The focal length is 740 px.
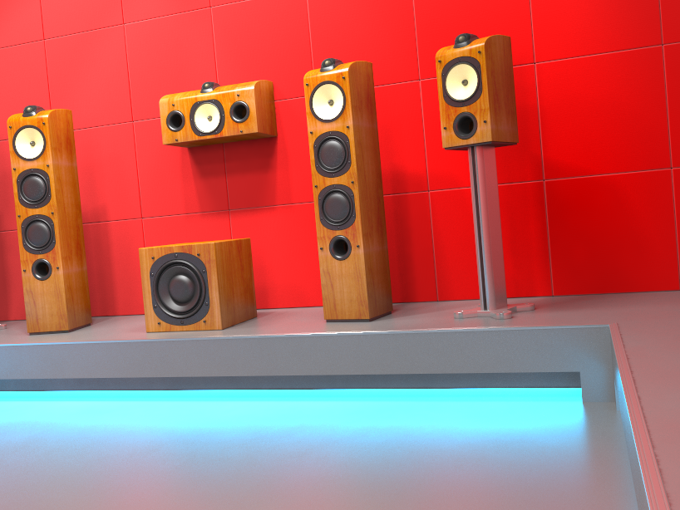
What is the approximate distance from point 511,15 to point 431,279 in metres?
1.20

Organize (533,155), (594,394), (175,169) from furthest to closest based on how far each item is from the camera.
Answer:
(175,169)
(533,155)
(594,394)

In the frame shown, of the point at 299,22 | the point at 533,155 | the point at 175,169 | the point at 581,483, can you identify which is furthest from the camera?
the point at 175,169

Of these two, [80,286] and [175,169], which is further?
[175,169]

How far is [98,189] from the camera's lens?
3.86 meters

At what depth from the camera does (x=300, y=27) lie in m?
3.45

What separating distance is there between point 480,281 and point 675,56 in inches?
48.7

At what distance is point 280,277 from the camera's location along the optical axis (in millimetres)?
3573

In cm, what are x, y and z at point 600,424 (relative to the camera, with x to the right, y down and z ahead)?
(76, 49, 216)

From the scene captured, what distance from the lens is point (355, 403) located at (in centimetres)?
265

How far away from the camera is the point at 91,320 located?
140 inches

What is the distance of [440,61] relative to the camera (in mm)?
2736

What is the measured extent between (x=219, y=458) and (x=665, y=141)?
84.8 inches

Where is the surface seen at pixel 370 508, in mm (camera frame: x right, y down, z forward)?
(69, 577, 1688)

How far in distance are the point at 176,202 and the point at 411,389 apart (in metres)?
1.63

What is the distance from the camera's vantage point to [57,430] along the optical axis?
2608 mm

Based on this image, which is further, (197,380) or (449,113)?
(197,380)

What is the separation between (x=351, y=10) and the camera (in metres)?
3.37

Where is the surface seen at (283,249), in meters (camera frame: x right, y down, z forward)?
(-0.28, -0.03, 3.56)

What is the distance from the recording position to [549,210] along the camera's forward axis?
3166 mm

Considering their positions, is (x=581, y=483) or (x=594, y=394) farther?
(x=594, y=394)

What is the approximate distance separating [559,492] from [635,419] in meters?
0.41

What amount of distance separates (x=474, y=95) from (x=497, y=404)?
3.59ft
